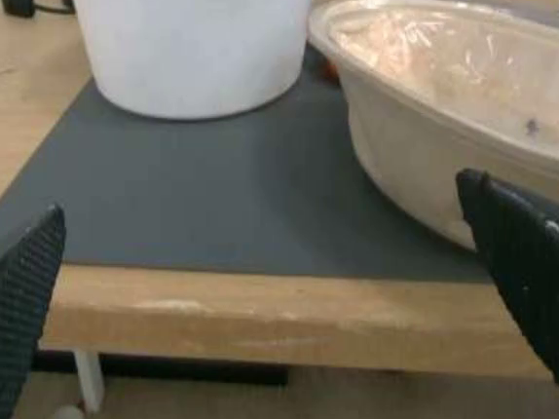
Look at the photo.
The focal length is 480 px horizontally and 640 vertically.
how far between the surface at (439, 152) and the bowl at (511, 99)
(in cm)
about 9.7 centimetres
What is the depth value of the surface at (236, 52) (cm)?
about 32.5 centimetres
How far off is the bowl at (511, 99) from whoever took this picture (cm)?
about 28.0 centimetres
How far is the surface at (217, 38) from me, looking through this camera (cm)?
about 31.5 centimetres
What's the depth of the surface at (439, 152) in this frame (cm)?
about 21.0 centimetres
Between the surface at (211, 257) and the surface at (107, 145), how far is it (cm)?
about 12.9 centimetres
